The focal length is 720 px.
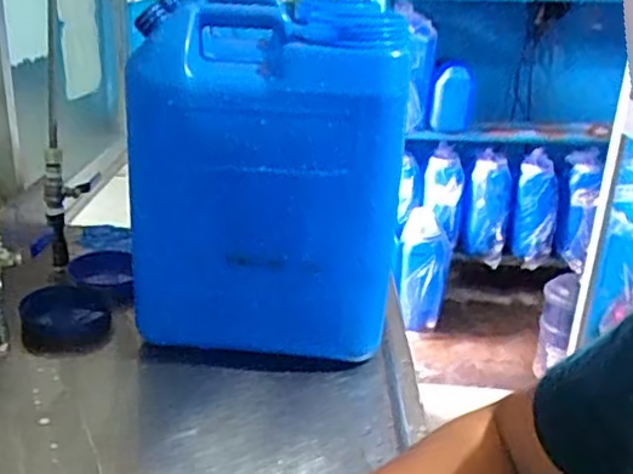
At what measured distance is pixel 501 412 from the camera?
16.77 inches

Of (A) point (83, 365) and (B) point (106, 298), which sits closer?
(A) point (83, 365)

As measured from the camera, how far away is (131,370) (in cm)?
86.2

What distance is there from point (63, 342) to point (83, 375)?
10.7 cm

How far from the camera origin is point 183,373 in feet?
2.84

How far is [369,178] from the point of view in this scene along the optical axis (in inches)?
32.80

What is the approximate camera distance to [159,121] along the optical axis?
0.78 meters

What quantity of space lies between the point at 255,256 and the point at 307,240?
64mm

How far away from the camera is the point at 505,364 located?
8.659 ft

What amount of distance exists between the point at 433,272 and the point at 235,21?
7.062 feet

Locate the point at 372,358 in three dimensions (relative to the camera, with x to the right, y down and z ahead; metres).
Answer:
(0.071, 0.153, 0.905)

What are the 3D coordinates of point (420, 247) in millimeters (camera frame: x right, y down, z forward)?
(402, 44, 2830)

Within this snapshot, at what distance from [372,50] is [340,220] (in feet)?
0.63

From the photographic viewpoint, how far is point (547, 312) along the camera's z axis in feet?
8.18

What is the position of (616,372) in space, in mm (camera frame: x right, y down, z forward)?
(136, 62, 333)

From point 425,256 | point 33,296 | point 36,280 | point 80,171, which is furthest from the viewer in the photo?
point 425,256

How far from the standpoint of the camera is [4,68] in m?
1.10

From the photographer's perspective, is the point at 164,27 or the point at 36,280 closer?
the point at 164,27

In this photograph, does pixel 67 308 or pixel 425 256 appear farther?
pixel 425 256

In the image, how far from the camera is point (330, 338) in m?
0.89

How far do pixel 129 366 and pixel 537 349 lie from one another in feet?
6.56

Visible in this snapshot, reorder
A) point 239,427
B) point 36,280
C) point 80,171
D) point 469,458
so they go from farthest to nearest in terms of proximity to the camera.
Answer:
point 80,171 > point 36,280 > point 239,427 > point 469,458

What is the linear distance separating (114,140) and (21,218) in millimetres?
640
